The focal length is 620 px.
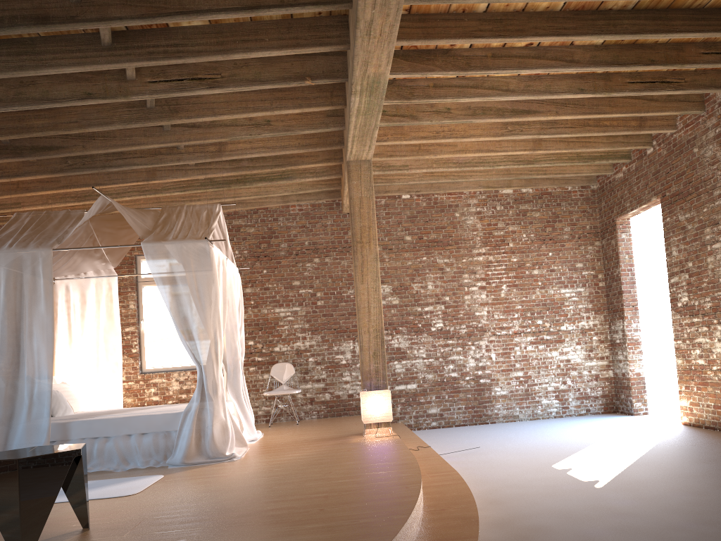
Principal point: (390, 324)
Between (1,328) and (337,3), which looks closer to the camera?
(337,3)

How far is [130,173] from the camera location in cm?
764

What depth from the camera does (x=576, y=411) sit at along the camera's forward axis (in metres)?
9.85

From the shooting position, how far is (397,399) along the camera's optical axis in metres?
9.60

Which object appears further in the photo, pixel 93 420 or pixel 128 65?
pixel 93 420

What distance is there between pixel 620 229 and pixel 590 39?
4729 mm

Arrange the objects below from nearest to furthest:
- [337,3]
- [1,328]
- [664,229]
[337,3] → [1,328] → [664,229]

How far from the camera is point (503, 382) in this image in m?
9.78

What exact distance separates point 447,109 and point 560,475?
4.05 metres

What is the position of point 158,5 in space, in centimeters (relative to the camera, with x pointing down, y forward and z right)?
(-219, 427, -161)

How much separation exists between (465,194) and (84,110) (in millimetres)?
5723

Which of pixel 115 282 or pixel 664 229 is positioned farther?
pixel 664 229

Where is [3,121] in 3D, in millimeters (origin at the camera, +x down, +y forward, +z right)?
(-1902, 5829, -3646)

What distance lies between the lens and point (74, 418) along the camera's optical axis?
238 inches

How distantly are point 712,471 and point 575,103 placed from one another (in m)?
4.18

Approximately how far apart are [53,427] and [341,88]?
13.9 feet

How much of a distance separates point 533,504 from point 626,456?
2076 millimetres

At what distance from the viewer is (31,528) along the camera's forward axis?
3.08 metres

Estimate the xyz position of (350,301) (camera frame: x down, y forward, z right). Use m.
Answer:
(-0.36, 9.62, -0.64)

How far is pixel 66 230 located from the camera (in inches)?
246

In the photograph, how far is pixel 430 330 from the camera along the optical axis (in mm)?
9714

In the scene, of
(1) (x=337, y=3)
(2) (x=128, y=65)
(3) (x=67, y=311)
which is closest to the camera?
(1) (x=337, y=3)

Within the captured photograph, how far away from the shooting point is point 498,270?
32.4 ft
